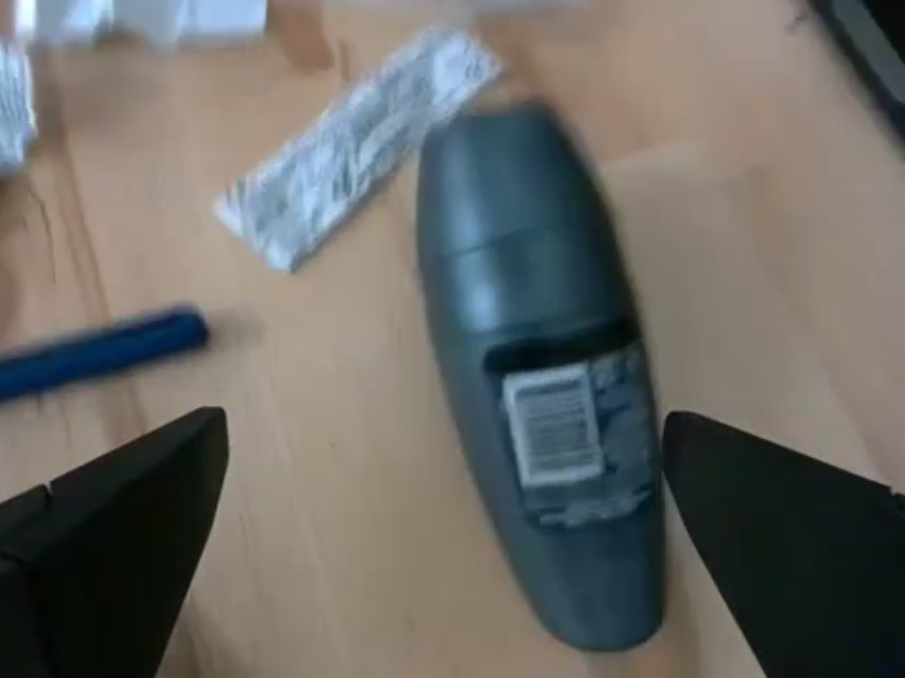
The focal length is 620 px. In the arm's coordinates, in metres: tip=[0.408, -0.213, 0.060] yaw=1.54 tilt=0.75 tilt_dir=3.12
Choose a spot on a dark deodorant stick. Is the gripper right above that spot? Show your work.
Dark deodorant stick: pixel (540, 441)
Going straight down, the gripper lands at: (437, 487)
Error right in the image ≈ 0.019 m
Error up in the image ≈ 0.003 m
Image right, in the arm's axes = (cos(yaw), sin(yaw)) = (cos(1.54), sin(1.54)) = (0.031, 1.000)
Image up, in the arm's axes = (-sin(yaw), cos(yaw)) = (-1.000, 0.031)
Move = error right * image right + error up * image up = 0.019 * (0.031, 1.000) + 0.003 * (-1.000, 0.031) = (-0.002, 0.019) m
Goal = tip + move = (0.408, -0.213) + (-0.002, 0.019) = (0.406, -0.194) m
Distance to move = sqrt((-0.002)^2 + 0.019^2) = 0.019 m
Lined up (within 0.02 m)? 0.019 < 0.02, so yes
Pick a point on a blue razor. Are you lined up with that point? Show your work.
Blue razor: pixel (10, 376)
Going straight down, the gripper lands at: (437, 487)
Error right in the image ≈ -0.105 m
Error up in the image ≈ 0.026 m
Image right, in the arm's axes = (cos(yaw), sin(yaw)) = (cos(1.54), sin(1.54)) = (0.031, 1.000)
Image up, in the arm's axes = (-sin(yaw), cos(yaw)) = (-1.000, 0.031)
Move = error right * image right + error up * image up = -0.105 * (0.031, 1.000) + 0.026 * (-1.000, 0.031) = (-0.029, -0.104) m
Goal = tip + move = (0.408, -0.213) + (-0.029, -0.104) = (0.379, -0.317) m
Distance to move = sqrt((-0.029)^2 + (-0.104)^2) = 0.108 m
Lined up (within 0.02 m)? 0.108 >= 0.02, so no
